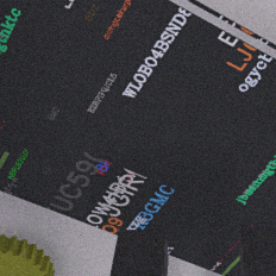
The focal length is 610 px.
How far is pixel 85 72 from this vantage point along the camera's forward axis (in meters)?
0.232

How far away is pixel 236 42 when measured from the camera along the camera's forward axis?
22.0 cm

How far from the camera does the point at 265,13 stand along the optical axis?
0.226 metres

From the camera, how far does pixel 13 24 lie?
0.725 feet

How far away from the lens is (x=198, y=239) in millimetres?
288

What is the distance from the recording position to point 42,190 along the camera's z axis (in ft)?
0.893

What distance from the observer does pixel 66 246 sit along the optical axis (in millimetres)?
315

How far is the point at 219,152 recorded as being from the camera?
9.99 inches
